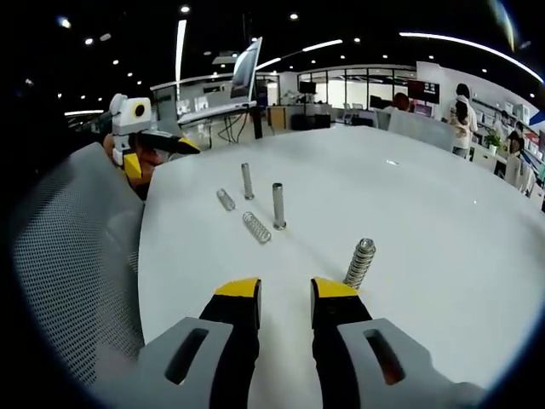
the point at [310, 224] depth from viewpoint (inches)	9.1
the point at [361, 77] depth from viewpoint (inches)	172.5
the point at [164, 307] depth from viewpoint (inches)	4.9
the point at [219, 204] depth from viewpoint (inches)	11.2
the point at [172, 101] depth from viewpoint (inches)	157.3
the point at [266, 170] depth from viewpoint (inches)	15.7
